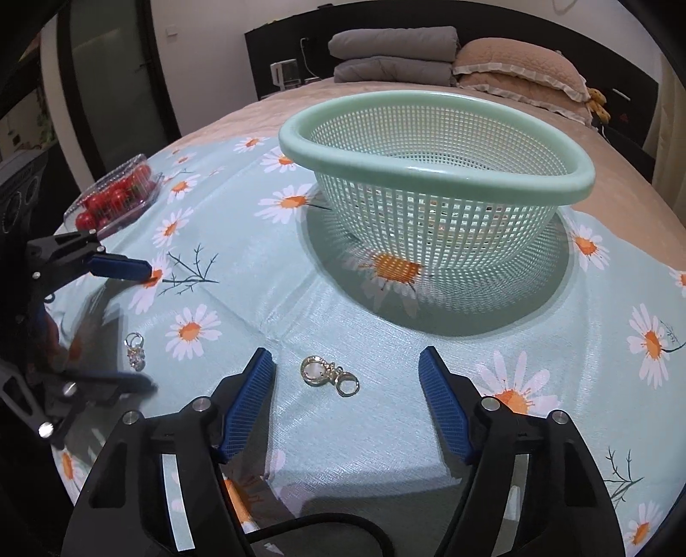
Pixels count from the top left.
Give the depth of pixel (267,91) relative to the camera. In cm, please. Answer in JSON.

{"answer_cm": 173.4}

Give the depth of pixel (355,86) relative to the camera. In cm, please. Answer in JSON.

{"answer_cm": 82.6}

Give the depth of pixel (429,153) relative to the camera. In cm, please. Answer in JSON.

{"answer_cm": 23.3}

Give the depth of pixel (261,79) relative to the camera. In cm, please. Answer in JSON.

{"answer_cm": 165.3}

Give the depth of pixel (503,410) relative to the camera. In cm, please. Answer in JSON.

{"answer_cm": 6.6}

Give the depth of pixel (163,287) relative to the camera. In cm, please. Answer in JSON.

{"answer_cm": 16.4}

